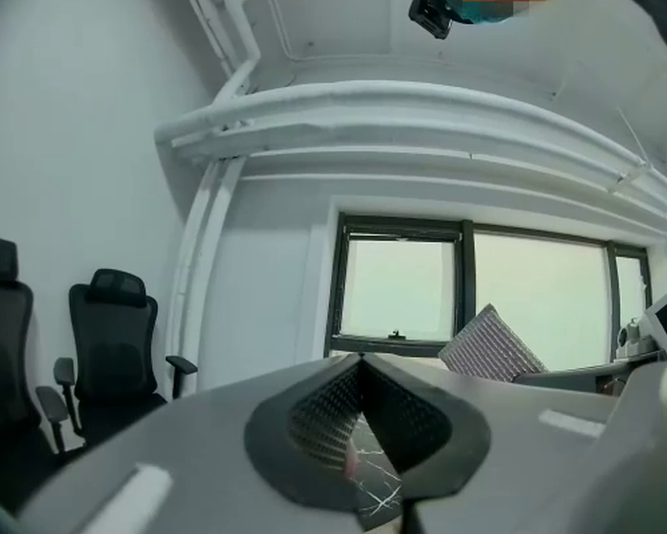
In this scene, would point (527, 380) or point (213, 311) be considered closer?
point (527, 380)

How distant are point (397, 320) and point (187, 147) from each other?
1863 mm

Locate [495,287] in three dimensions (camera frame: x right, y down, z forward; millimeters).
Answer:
(1151, 159, 1178)

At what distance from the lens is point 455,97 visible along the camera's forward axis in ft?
1.880

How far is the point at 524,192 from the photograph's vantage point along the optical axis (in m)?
0.935

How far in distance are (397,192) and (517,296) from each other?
1185 millimetres

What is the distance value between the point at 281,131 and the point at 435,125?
79.0cm

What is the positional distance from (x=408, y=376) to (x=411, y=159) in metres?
1.307

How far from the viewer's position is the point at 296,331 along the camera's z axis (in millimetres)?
1092

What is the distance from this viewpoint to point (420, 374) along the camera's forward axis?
76mm

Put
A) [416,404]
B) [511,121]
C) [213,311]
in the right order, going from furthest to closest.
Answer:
[213,311] → [511,121] → [416,404]

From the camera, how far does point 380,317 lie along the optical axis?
1.344 meters

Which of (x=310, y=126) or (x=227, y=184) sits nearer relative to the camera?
(x=310, y=126)

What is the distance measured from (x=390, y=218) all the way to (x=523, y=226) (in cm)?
106.2

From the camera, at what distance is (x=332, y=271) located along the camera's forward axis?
1335 mm

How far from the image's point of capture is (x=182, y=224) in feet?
4.339

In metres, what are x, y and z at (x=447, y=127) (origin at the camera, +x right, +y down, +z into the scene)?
(0.534, -0.676, 0.754)

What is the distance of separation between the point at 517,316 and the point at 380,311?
103.9 centimetres

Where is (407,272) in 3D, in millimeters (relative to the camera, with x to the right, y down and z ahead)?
(513, 40, 1350)

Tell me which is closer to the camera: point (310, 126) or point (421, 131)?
point (421, 131)

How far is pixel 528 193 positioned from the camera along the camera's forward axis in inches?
36.45

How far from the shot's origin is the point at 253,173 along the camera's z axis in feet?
4.445

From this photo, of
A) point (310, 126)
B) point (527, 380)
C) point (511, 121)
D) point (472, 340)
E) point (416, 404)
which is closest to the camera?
point (416, 404)
